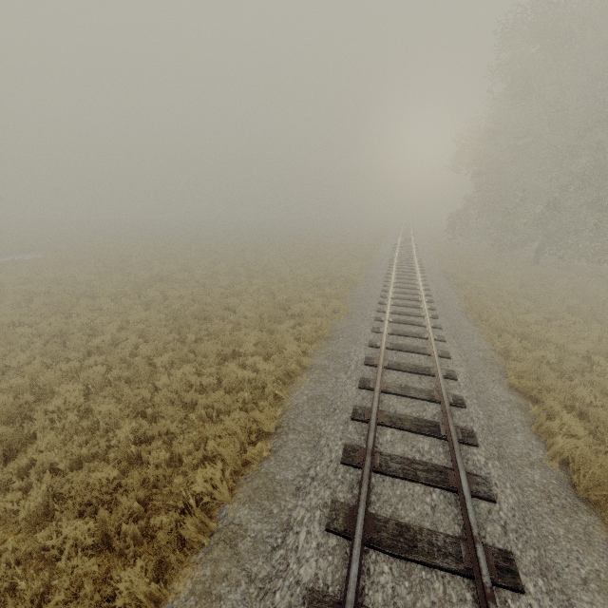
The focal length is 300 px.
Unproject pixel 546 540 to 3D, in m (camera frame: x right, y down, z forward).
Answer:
(3.57, 3.47, 4.47)

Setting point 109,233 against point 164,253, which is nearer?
point 164,253

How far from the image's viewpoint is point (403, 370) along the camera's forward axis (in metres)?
8.51

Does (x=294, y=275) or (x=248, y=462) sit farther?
(x=294, y=275)

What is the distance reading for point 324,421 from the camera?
22.2 feet

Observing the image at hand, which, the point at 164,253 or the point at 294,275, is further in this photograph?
the point at 164,253

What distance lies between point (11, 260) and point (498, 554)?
30642mm

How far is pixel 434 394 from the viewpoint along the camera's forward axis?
7.43 metres

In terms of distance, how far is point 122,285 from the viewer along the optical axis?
678 inches

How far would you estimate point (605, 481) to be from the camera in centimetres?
503

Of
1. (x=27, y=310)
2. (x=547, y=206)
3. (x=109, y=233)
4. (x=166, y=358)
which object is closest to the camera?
(x=166, y=358)

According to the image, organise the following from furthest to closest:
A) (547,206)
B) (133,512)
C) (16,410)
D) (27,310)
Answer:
1. (547,206)
2. (27,310)
3. (16,410)
4. (133,512)

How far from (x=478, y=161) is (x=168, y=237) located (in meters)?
32.5

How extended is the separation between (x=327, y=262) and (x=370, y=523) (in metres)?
21.3

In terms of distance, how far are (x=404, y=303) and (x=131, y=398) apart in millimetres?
11308

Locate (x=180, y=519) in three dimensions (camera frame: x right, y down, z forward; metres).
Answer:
(-2.00, 3.47, 4.91)

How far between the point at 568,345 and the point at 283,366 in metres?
10.2

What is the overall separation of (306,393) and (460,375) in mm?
4315

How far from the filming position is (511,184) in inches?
940

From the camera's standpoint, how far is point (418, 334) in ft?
35.4

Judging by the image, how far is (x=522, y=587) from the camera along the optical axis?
3.73 meters

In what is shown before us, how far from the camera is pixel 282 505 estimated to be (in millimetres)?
4883
